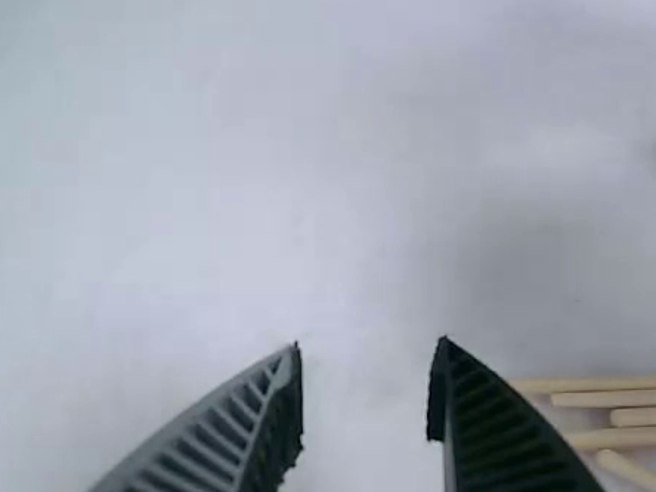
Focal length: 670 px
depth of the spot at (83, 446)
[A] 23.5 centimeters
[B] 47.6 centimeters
[A]
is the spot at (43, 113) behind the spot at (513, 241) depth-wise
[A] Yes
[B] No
[A]
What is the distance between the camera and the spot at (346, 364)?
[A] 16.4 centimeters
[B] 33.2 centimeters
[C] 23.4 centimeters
[C]
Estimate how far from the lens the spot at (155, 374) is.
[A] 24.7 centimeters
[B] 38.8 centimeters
[A]
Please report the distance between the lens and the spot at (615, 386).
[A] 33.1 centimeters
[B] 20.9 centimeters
[B]
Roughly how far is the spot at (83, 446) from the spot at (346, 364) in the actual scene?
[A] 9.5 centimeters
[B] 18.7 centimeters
[A]
